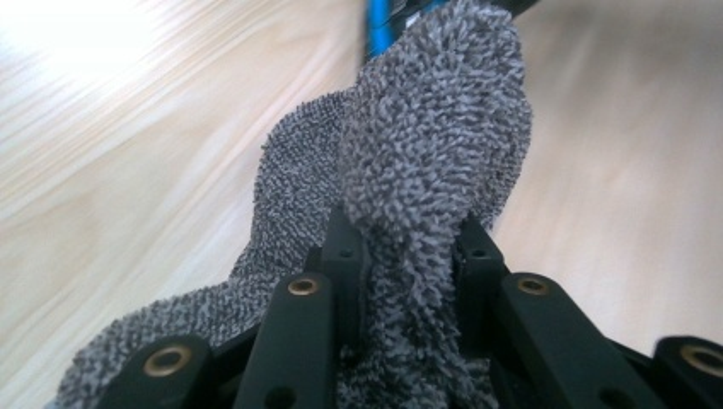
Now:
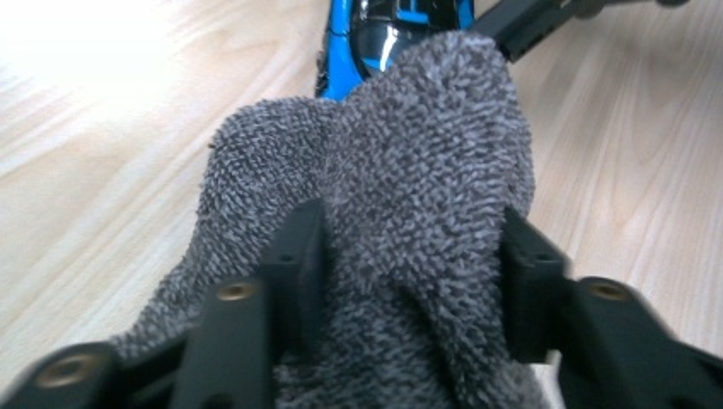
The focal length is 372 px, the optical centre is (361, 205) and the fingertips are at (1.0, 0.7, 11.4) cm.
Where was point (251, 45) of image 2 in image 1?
[300, 36]
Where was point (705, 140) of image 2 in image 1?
[680, 111]
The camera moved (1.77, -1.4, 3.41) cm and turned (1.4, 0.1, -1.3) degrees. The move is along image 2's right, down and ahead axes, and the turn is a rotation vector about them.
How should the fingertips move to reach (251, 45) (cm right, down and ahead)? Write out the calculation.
Same point in image 1: (300, 36)
Lens distortion: small
Without the rotation = (300, 36) rotated by (-1.4, -0.1, 1.3) degrees = (304, 45)
Shift in x = 304 - 251 = 53 px
Pixels from centre = 304 - 361 = -57 px
Depth = (focal length * move right - pixels from centre * move ahead) / shift = (372 * 1.77 - (-57) * 3.41) / 53 = (658.44 - (-194.37)) / 53 = 852.81 / 53 = 16.1 cm
Right of the camera = (x - centre x) * depth / focal length = (251 - 361) * 16.1 / 372 = -4.8 cm
Down from the camera = (y - centre y) * depth / focal length = (45 - 205) * 16.1 / 372 = -6.9 cm
Offset = (right, down, depth) - fingertips = (-4.8, -6.9, 16.1) - (1.0, 0.7, 11.4) = (-5.8, -7.6, 4.7) cm
Between the fingers? no
